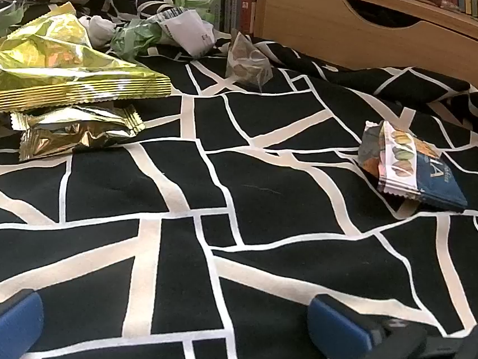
Someone facing the camera is told to glance toward the gold wrapper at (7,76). With 12 o'clock straight ahead, should they glance nearer 9 o'clock or 3 o'clock? Answer: 3 o'clock.
Turning the photo upside down by spinning it 180 degrees, on which side would the gold wrapper appear, left or right? Answer: Right.
